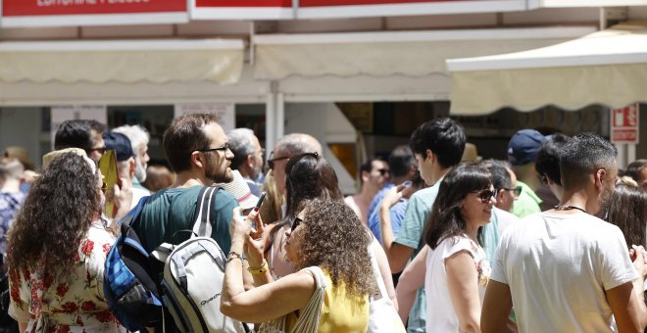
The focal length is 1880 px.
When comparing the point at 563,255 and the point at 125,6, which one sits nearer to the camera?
the point at 563,255

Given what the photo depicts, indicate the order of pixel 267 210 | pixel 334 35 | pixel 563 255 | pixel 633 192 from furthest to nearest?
pixel 334 35
pixel 267 210
pixel 633 192
pixel 563 255

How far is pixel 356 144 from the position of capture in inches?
776

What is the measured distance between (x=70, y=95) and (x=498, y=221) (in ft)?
32.8

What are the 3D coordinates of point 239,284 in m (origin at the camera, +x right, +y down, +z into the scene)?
(-0.32, 0.44, 7.08)

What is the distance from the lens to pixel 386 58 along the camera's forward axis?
1682 centimetres

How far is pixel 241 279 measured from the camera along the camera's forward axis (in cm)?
713

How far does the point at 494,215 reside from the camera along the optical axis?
32.7 ft

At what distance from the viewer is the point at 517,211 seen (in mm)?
11375

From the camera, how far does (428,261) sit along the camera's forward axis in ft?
29.7

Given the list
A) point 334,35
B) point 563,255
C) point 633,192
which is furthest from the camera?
point 334,35

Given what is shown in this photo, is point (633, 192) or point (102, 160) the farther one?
point (102, 160)

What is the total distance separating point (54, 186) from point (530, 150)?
4589 mm

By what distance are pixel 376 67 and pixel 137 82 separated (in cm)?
278

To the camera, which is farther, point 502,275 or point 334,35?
point 334,35

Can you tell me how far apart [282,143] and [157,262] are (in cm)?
353

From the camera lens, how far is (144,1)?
17727mm

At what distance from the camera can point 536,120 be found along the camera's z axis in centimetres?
1891

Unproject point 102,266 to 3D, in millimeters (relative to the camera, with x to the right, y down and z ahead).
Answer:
(-971, 441, 8272)

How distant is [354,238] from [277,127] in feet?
35.6

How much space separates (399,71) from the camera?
1664cm

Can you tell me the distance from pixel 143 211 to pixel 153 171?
12103 mm

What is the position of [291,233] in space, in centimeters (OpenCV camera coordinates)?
(-13, 27, 747)
